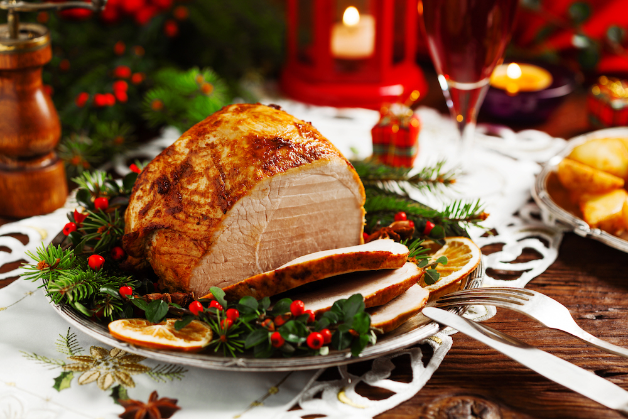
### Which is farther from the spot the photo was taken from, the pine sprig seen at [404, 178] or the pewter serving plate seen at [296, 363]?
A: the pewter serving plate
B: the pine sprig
B

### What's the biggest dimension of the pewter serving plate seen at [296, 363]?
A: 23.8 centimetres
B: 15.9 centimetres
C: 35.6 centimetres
A

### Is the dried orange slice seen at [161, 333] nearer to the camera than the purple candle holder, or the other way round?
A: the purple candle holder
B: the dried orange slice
B

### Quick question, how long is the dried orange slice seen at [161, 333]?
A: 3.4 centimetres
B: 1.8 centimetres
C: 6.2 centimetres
C

